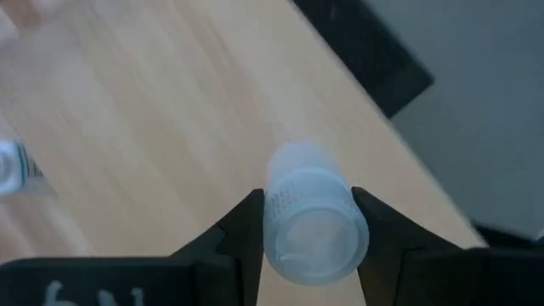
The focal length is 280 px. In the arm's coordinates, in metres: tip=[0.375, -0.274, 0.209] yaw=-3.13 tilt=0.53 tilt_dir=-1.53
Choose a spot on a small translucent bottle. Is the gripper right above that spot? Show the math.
Small translucent bottle: pixel (19, 170)
Where the gripper would land: (301, 201)
Error right in the image ≈ -0.258 m
Error up in the image ≈ 0.028 m
Image right, in the arm's axes = (cos(yaw), sin(yaw)) = (cos(-3.13), sin(-3.13)) = (-1.000, -0.012)
Image up, in the arm's axes = (-sin(yaw), cos(yaw)) = (0.012, -1.000)
Move = error right × image right + error up × image up = -0.258 × (-1.000, -0.012) + 0.028 × (0.012, -1.000) = (0.258, -0.025) m
New position = tip + move = (0.375, -0.274) + (0.258, -0.025) = (0.633, -0.299) m
Length of the move = √(0.258² + (-0.025)²) = 0.259 m
Lined up (within 0.02 m)? 0.259 ≥ 0.02, so no
